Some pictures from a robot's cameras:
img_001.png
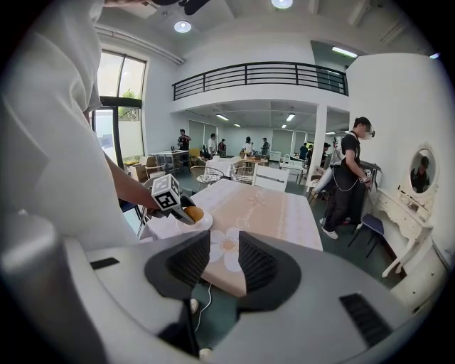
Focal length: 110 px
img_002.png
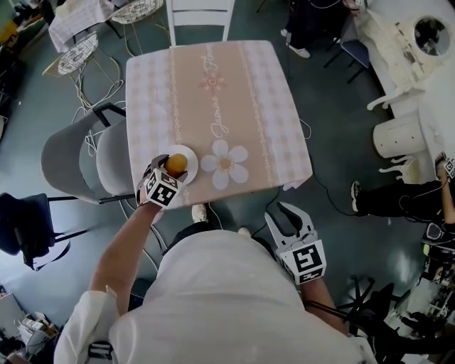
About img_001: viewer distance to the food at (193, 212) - 0.40 m.
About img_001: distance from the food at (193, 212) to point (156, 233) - 0.18 m.
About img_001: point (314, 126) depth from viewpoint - 4.38 m.
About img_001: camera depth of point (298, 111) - 3.28 m.
